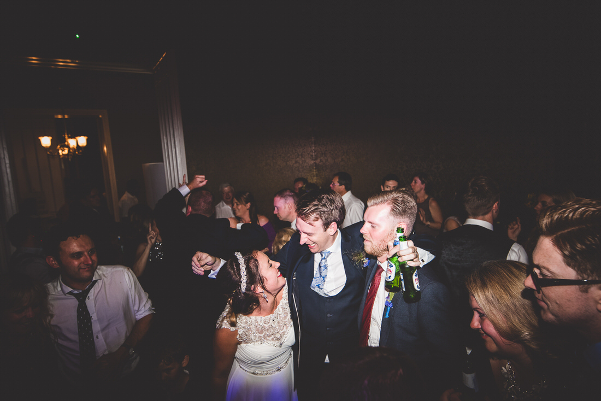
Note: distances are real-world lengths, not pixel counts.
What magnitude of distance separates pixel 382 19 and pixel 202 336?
19.2ft

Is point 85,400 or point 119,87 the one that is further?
point 119,87

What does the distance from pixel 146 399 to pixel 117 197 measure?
308 inches

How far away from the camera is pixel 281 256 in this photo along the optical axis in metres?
2.26

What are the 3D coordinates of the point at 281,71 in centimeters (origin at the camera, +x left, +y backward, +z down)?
(45, -654, -299)

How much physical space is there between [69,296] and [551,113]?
18.5ft

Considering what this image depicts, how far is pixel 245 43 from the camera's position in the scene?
589 centimetres

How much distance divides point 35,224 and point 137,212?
2.90 ft

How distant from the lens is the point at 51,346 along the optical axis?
193 centimetres

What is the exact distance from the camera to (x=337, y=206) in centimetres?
207

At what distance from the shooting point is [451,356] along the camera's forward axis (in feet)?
4.60

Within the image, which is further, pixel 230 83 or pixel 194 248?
pixel 230 83

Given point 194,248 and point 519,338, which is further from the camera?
point 194,248

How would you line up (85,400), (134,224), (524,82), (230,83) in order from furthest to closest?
(230,83), (524,82), (134,224), (85,400)

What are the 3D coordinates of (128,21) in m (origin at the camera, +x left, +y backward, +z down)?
(2.47, -4.04, -2.57)

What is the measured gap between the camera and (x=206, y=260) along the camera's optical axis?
2061 mm

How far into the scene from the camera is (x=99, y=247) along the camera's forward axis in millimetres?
3623

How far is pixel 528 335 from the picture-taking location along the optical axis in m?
1.26

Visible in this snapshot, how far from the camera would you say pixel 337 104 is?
6719 mm

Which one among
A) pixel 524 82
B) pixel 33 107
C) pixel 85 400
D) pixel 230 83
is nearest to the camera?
pixel 85 400

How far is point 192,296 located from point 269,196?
13.9 feet

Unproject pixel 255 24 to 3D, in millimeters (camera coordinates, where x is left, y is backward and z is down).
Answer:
(864, -5469, -3418)

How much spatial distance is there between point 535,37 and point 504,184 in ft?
6.54
